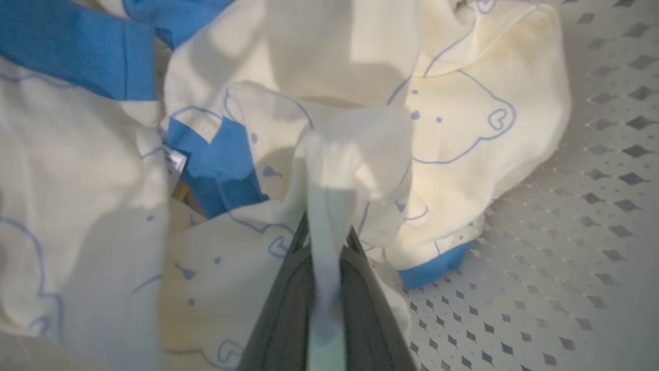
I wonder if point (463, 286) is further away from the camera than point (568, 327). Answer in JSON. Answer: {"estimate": true}
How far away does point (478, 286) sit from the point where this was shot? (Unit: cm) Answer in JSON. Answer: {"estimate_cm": 15.6}
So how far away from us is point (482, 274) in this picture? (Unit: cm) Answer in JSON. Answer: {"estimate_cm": 15.7}
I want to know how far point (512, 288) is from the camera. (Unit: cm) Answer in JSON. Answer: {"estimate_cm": 13.8}
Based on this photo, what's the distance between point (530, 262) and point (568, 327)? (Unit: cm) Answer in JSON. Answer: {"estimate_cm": 3.3}
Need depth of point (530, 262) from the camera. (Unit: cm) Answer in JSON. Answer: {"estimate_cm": 13.3}
